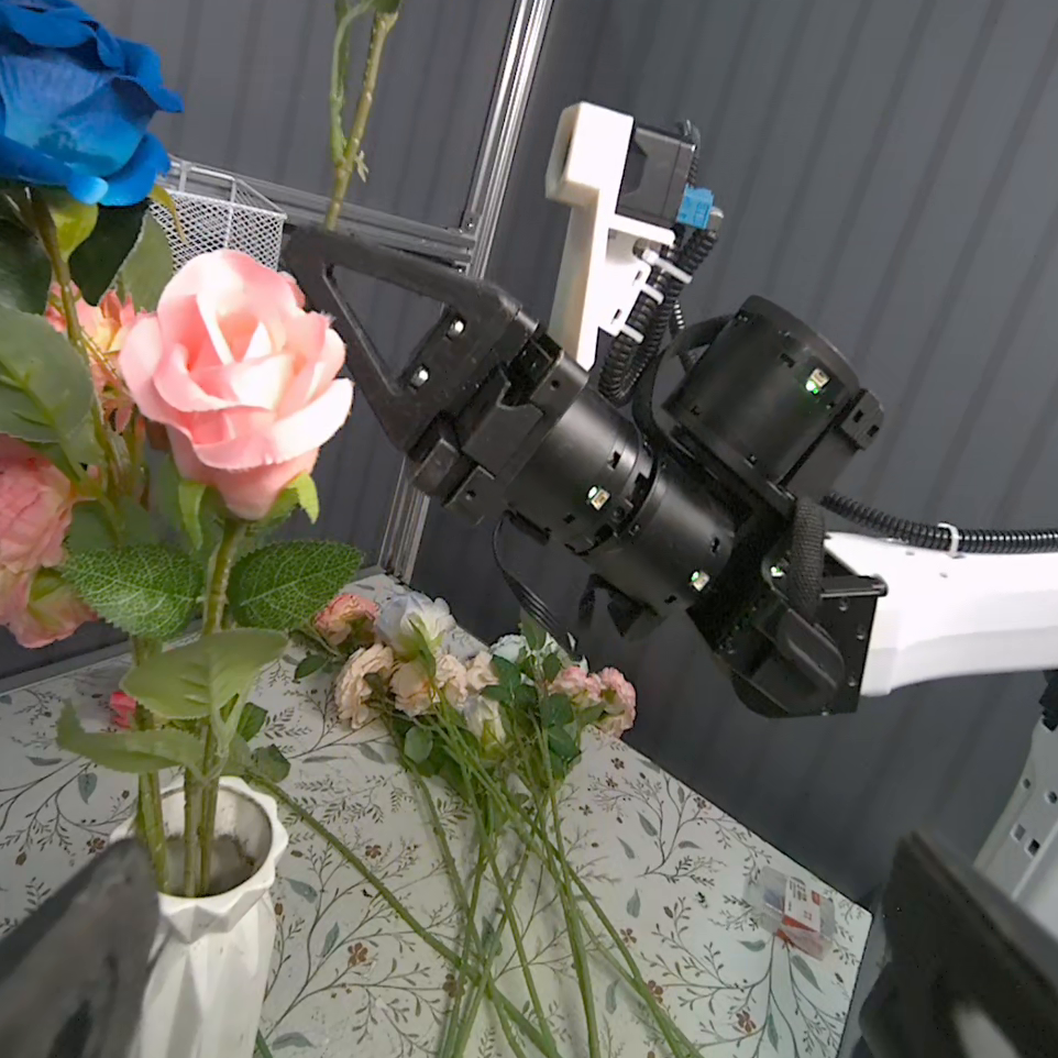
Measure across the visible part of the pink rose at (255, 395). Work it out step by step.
Real size ≈ 5.3 cm
Opposite edges: (159, 299), (316, 456)
Size in pixels = √((316 - 159)² + (456 - 299)²) = 222 px
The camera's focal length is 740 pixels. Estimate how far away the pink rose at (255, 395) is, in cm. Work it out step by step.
Depth = focal length × real size / size in pixels = 740 × 5.3 / 222 = 17.7 cm
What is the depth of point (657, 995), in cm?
59.0
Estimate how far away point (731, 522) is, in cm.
30.9
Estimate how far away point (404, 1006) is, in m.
0.53
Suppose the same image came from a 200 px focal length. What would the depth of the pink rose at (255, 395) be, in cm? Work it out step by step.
Depth = focal length × real size / size in pixels = 200 × 5.3 / 222 = 4.8 cm
